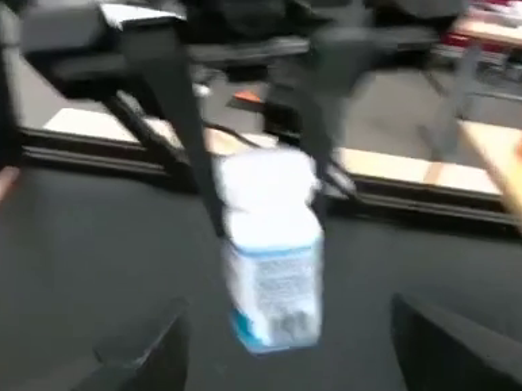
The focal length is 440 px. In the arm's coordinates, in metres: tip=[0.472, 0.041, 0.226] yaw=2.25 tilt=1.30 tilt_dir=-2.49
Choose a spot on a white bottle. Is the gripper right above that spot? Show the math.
White bottle: pixel (265, 177)
Spot straight below the gripper: below the image
Gap right in the image ≈ -0.003 m
Gap up in the image ≈ 0.079 m
Image right, in the arm's axes = (cos(yaw), sin(yaw)) = (cos(2.25), sin(2.25)) = (-0.628, 0.778)
Image up, in the arm's axes = (-sin(yaw), cos(yaw)) = (-0.778, -0.628)
Move = gap right · image right + gap up · image up = -0.003 · (-0.628, 0.778) + 0.079 · (-0.778, -0.628) = (-0.060, -0.052) m
New position = tip + move = (0.472, 0.041) + (-0.060, -0.052) = (0.412, -0.011) m
Length of the move = √((-0.060)² + (-0.052)²) = 0.079 m
Lined up (within 0.02 m)? 0.079 ≥ 0.02, so no
